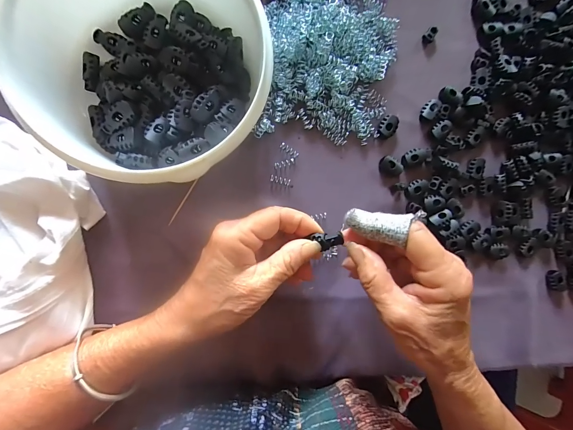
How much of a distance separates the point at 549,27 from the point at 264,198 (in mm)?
324

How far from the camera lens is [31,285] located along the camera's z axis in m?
0.214

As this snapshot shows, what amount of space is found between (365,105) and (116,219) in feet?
0.807

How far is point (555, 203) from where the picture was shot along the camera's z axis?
306 mm

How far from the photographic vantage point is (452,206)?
0.953ft

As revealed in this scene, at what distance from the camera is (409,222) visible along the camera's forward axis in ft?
0.630

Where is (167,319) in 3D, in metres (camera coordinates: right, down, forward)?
(-0.081, 0.072, 0.201)

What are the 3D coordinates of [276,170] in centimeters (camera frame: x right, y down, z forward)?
(-0.9, -4.1, 27.1)

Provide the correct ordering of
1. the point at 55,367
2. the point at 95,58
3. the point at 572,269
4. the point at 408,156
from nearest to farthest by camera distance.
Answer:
1. the point at 55,367
2. the point at 95,58
3. the point at 408,156
4. the point at 572,269

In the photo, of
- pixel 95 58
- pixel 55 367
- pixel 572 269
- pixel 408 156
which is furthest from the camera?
pixel 572 269

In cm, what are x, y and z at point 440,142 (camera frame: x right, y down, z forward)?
(15.0, -7.1, 28.7)

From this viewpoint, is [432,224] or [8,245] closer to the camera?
[8,245]

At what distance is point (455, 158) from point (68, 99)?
1.141 ft

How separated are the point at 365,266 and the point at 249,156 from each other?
13.8cm

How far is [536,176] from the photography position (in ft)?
0.982

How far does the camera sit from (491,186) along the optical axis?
29.3 cm

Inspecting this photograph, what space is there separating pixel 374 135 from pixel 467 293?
0.162m

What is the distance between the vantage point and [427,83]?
28.8 centimetres

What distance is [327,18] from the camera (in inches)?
9.92

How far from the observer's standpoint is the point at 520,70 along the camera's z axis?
0.932 feet

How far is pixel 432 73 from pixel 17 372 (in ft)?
1.390

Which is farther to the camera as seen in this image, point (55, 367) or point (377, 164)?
point (377, 164)

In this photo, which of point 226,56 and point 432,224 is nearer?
point 226,56
